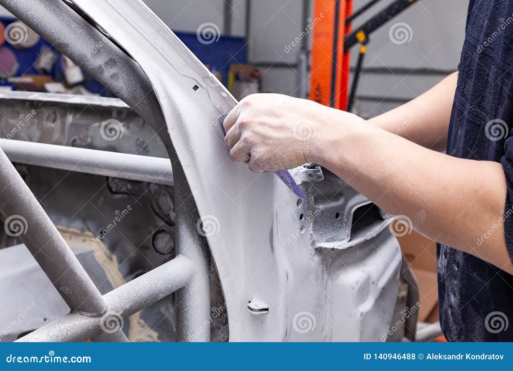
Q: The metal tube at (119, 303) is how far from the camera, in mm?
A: 812
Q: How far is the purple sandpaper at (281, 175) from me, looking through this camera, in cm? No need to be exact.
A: 96
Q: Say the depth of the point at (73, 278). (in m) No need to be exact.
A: 0.77
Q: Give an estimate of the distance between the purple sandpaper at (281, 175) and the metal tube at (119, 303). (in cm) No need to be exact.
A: 30
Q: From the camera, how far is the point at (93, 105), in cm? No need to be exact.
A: 134
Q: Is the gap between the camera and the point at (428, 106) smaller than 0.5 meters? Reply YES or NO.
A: NO.
